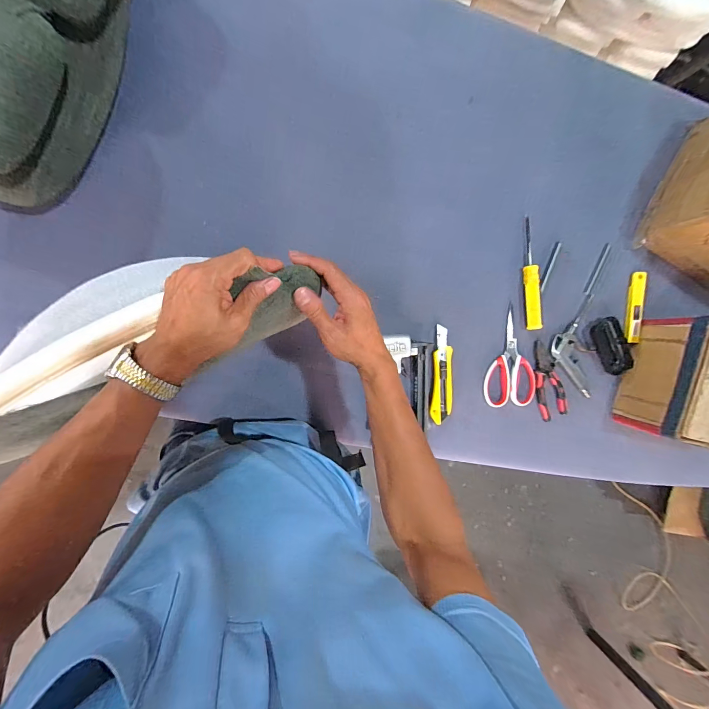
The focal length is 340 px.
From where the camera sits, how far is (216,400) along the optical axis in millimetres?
564

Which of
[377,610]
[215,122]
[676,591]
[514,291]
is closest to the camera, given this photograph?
[377,610]

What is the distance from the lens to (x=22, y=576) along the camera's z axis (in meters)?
0.23

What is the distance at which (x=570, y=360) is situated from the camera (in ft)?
2.15

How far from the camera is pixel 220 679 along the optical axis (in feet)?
0.58

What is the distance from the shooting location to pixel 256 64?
581 mm

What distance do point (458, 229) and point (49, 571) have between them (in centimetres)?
67.7

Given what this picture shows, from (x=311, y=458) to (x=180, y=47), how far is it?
648 mm

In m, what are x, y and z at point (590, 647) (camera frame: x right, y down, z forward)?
(1.157, 1.439, 1.631)

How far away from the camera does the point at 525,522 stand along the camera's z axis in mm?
1609

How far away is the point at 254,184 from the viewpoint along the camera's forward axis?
565mm

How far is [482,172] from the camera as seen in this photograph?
617 millimetres

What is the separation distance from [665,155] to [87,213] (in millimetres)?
1008

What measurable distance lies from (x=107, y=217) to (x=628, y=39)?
4.972 ft

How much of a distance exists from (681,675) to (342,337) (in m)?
2.27

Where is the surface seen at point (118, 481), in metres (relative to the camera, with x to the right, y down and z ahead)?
(-0.207, 0.112, 0.294)

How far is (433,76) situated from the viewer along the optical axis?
592 mm

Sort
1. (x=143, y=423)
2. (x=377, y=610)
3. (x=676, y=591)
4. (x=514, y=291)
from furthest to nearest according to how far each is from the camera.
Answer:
(x=676, y=591) > (x=514, y=291) > (x=143, y=423) > (x=377, y=610)

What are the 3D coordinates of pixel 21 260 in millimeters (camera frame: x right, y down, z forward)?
(-523, -146, 538)

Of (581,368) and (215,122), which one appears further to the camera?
(581,368)

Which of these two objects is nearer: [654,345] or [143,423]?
[143,423]

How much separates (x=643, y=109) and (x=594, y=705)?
2.52 metres
